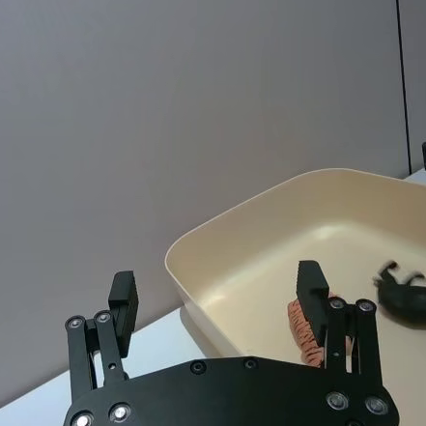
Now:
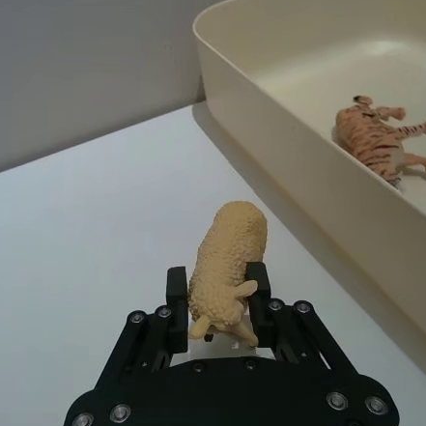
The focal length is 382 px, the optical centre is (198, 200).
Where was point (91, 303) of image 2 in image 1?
out of view
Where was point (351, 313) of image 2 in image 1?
out of view
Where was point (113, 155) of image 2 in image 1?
hidden
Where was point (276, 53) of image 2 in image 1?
[238, 256]
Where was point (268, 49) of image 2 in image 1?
[230, 256]
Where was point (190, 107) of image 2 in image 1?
[178, 310]
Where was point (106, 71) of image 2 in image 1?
[105, 300]
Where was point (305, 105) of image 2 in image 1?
[267, 297]
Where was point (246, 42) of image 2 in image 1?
[211, 256]
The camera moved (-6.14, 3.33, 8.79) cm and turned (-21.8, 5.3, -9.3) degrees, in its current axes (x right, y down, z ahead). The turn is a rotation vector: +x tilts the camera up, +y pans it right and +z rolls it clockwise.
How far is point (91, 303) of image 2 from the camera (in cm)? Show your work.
Match in image 1: out of view, so can't triangulate
Estimated depth ≈ 21.4 cm
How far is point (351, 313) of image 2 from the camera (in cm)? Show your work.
Match in image 1: out of view, so can't triangulate
Estimated depth ≈ 20.4 cm
